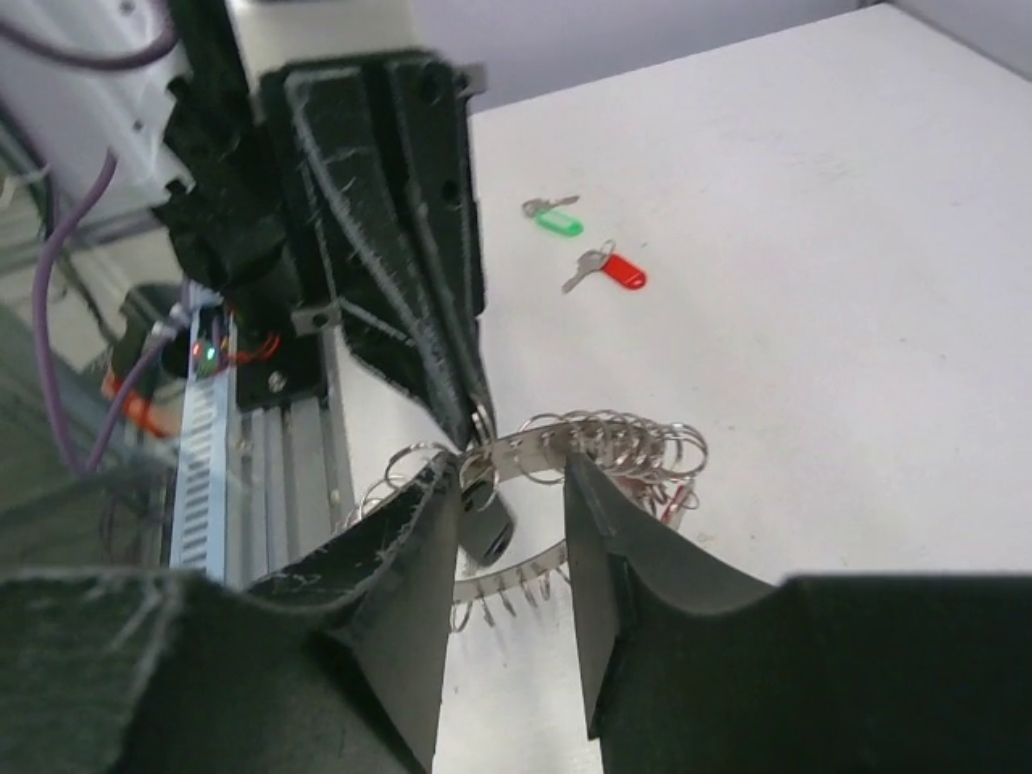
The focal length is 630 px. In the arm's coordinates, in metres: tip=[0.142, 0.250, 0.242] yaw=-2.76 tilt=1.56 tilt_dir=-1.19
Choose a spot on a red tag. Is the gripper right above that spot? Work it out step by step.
Red tag: at (618, 266)
Where the gripper would land: (585, 698)
Error right in the picture ≈ 0.048 m
Error up in the picture ≈ 0.324 m
Picture right, in the arm's axes = (cos(yaw), sin(yaw)) = (cos(-2.76), sin(-2.76)) = (-0.928, -0.372)
Picture up, in the arm's axes = (-sin(yaw), cos(yaw)) = (0.372, -0.928)
Move = error right × picture right + error up × picture up = 0.048 × (-0.928, -0.372) + 0.324 × (0.372, -0.928) = (0.076, -0.319) m
Target = tip + move = (0.142, 0.250) + (0.076, -0.319) = (0.218, -0.069) m
Length of the move = √(0.076² + (-0.319)²) = 0.328 m
Lined up (within 0.02 m)? 0.328 ≥ 0.02, so no
